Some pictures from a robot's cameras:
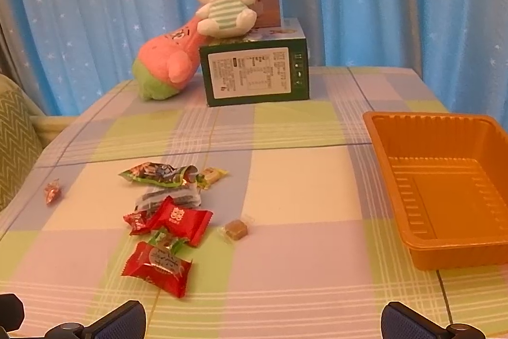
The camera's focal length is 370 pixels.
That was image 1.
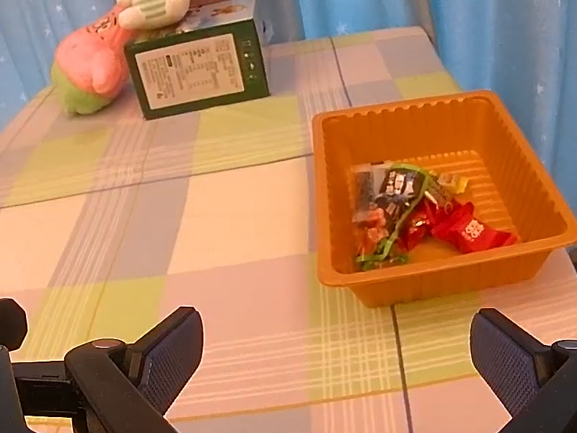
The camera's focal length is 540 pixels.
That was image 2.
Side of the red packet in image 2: right.
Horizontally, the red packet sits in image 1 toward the left.
